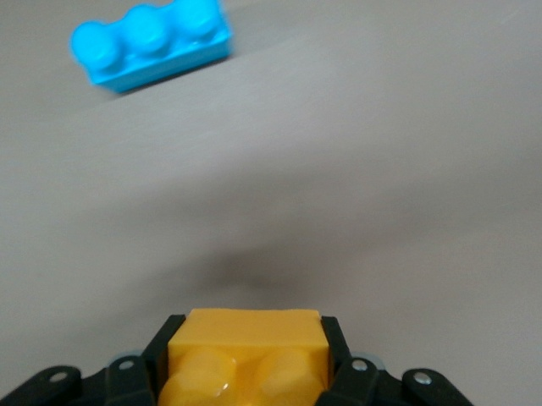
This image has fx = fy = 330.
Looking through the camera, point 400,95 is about 27 cm away.
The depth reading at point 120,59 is 20 cm.
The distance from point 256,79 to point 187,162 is 8 cm.
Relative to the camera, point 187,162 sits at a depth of 26 cm.
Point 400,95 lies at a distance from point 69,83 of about 26 cm.
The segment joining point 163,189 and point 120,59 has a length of 10 cm.
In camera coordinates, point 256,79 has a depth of 25 cm.
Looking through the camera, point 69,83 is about 24 cm away.
